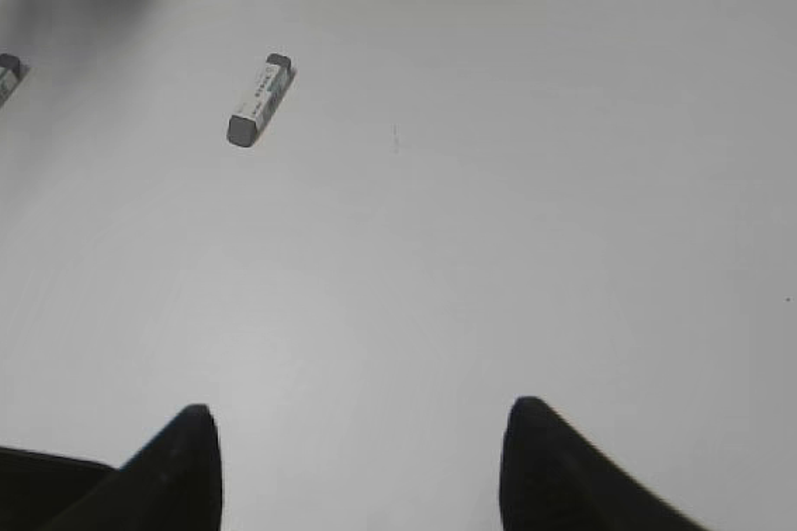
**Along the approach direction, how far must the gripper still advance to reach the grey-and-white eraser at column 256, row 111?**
about 12.6in

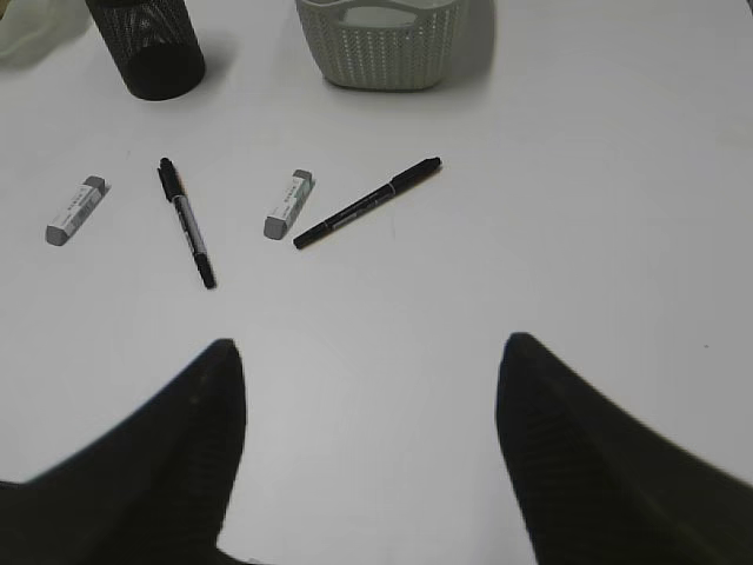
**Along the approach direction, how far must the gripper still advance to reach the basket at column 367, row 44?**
about 16.0in

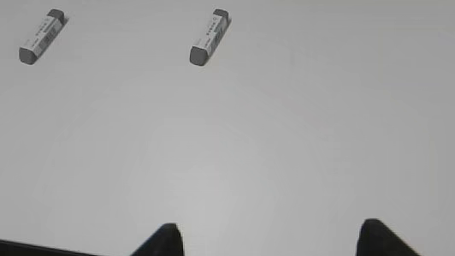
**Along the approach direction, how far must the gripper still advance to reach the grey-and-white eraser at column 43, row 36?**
about 13.4in

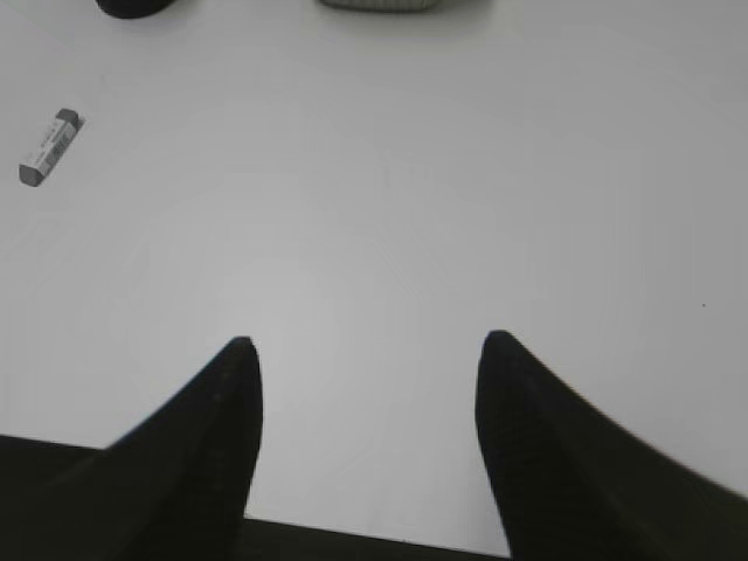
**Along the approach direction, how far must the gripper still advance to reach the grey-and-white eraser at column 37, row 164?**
about 12.5in

